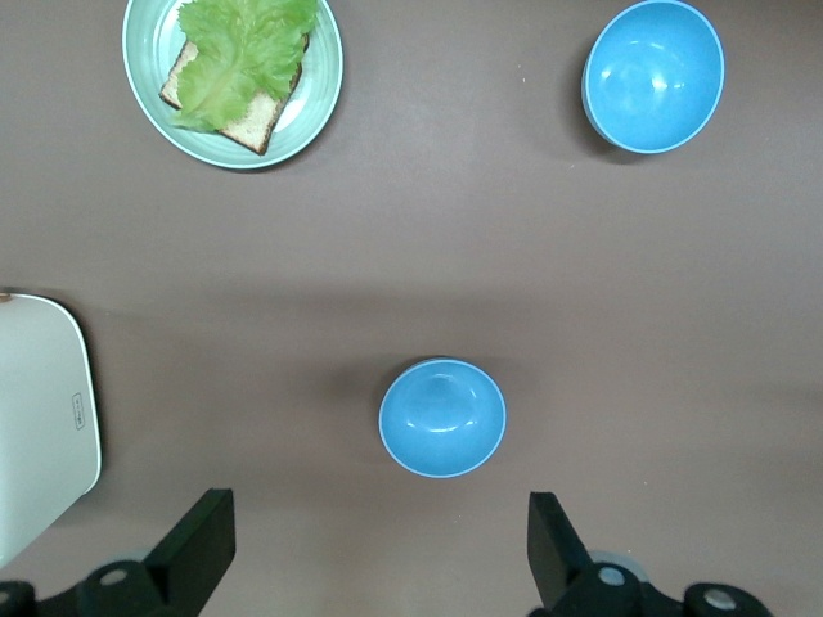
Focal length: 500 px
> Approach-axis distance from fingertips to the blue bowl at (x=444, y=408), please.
In the gripper's forward direction, the gap from the tips to the blue bowl at (x=444, y=408) measures 396 mm.
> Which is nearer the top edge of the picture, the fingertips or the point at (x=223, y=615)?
The fingertips are closer to the top edge than the point at (x=223, y=615).
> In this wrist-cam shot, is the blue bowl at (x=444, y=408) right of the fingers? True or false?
True
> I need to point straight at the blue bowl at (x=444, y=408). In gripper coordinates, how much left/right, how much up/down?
Aligning the claw with the blue bowl at (x=444, y=408) in gripper coordinates takes 42 mm to the right and 79 mm down.
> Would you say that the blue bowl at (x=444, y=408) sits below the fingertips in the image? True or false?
False.
